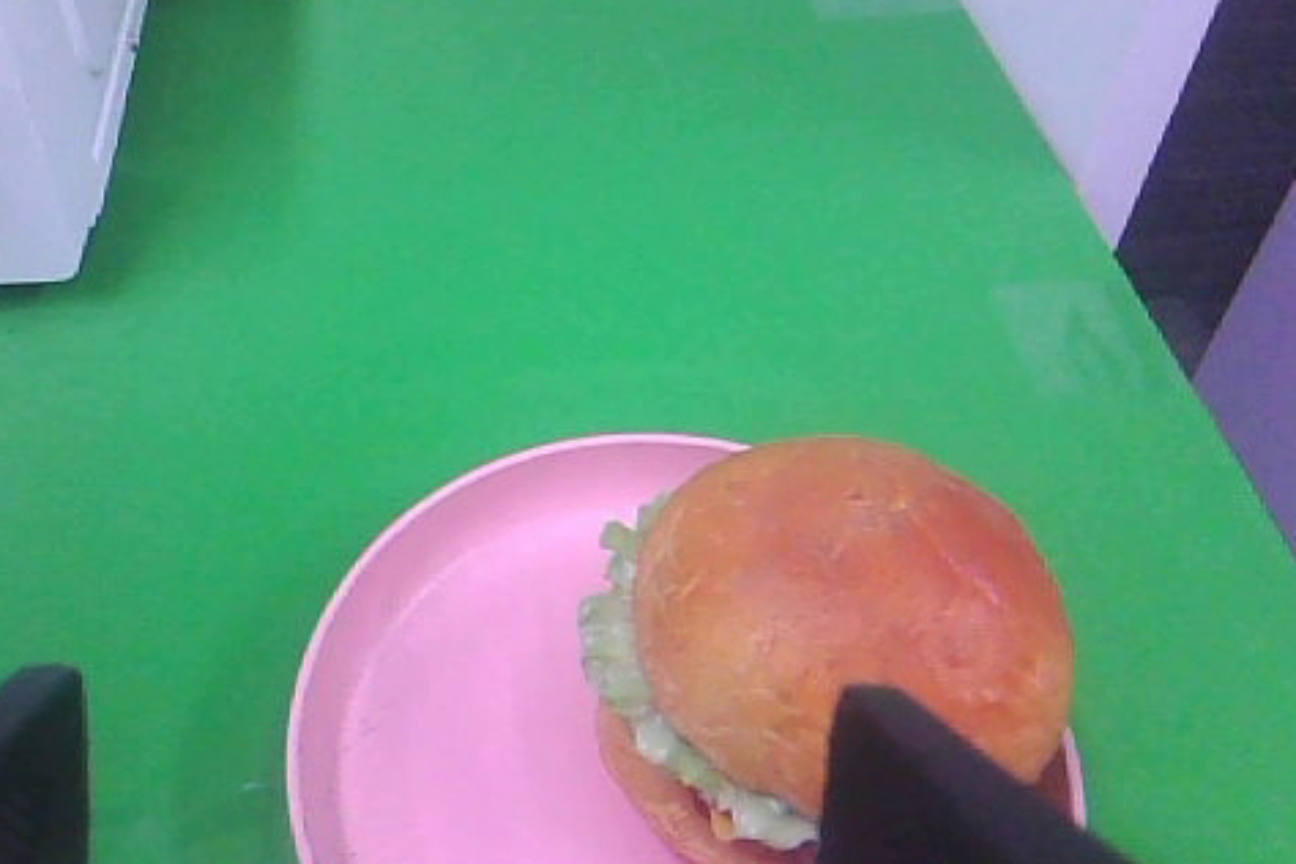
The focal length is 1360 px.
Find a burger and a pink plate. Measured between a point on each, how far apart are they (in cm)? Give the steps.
Burger: pixel (840, 643), depth ≈ 30.9 cm
Pink plate: pixel (468, 821), depth ≈ 37.9 cm
Offset in the image plane ≈ 10.4 cm
Depth offset = 37.9 − 30.9 = 7.0 cm
Distance = √(offset in the image plane² + depth offset²) = √(10.4² + 7.0²) = 12.5 cm
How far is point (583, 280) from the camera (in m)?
0.531
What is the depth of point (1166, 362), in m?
0.494
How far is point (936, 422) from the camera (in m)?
0.477
